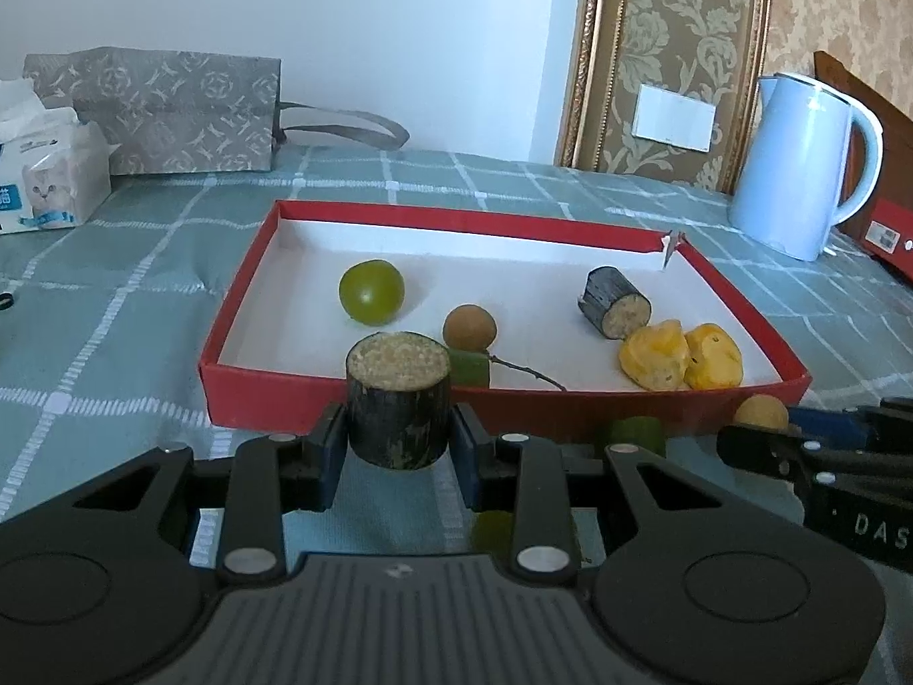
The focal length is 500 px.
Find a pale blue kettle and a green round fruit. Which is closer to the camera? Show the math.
Pale blue kettle: at (801, 167), depth: about 47.1 cm
Green round fruit: at (371, 292), depth: about 25.8 cm
Depths: 25.8 < 47.1
Closer: green round fruit
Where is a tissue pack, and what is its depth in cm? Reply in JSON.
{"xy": [26, 177], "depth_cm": 31.3}
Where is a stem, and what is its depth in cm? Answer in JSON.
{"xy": [526, 369], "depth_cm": 25.3}
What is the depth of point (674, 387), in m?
0.237
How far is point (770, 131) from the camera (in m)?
0.496
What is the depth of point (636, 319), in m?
0.280
